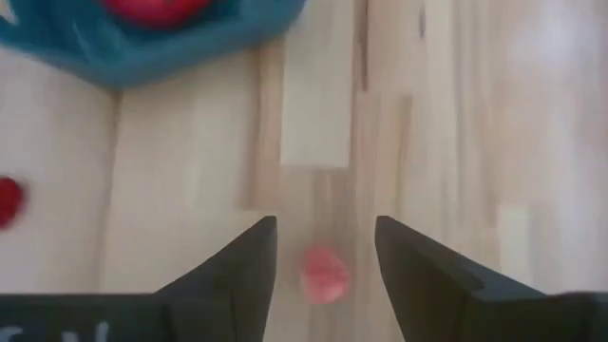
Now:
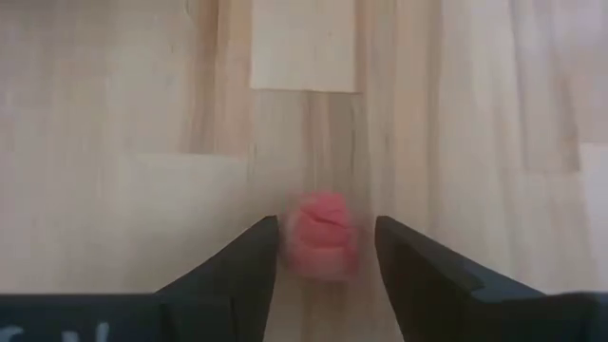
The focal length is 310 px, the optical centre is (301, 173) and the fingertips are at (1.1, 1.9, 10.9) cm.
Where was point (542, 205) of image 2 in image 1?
[470, 249]
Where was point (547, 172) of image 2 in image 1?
[475, 225]
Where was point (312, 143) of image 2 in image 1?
[318, 205]
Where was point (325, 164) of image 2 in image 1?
[326, 221]
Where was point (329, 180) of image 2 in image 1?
[328, 231]
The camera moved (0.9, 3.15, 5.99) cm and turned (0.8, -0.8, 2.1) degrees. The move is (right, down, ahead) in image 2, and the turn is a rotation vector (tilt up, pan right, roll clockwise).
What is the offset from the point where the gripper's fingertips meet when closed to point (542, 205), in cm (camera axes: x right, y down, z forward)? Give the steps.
Match in image 1: (470, 249)
Lens distortion: small
Without the rotation = (470, 249) rotated by (-0.8, 0.8, -2.1) degrees = (479, 248)
Shift in x = 479 − 542 = -63 px
Pixels from centre = 479 − 301 = 178 px
Depth = (focal length × move right − pixels from centre × move ahead) ÷ shift = (310 × 0.9 − 178 × 5.99) ÷ (-63) = (279 − 1066.22) ÷ (-63) = -787.22 ÷ (-63) = 12.5 cm
Right of the camera ≈ 9.9 cm
Down from the camera ≈ 1.3 cm
Offset = (right, down, depth) − fingertips = (9.9, 1.3, 12.5) − (1.1, 1.9, 10.9) = (8.8, -0.6, 1.6) cm
Would closing now pinch that exact spot? no
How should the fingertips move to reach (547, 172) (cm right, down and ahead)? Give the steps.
Match in image 1: (475, 225)
Lens distortion: small
Without the rotation = (475, 225) rotated by (-0.8, 0.8, -2.1) degrees = (483, 223)
Shift in x = 483 − 547 = -64 px
Pixels from centre = 483 − 301 = 182 px
Depth = (focal length × move right − pixels from centre × move ahead) ÷ shift = (310 × 0.9 − 182 × 5.99) ÷ (-64) = (279 − 1090.18) ÷ (-64) = -811.18 ÷ (-64) = 12.7 cm
Right of the camera = (x − centre x) × depth ÷ focal length = (547 − 301) × 12.7 ÷ 310 = 10.1 cm
Down from the camera = (y − centre y) × depth ÷ focal length = (172 − 173) × 12.7 ÷ 310 = 0.0 cm
Offset = (right, down, depth) − fingertips = (10.1, 0.0, 12.7) − (1.1, 1.9, 10.9) = (9.0, -1.9, 1.8) cm
Would closing now pinch that exact spot? no
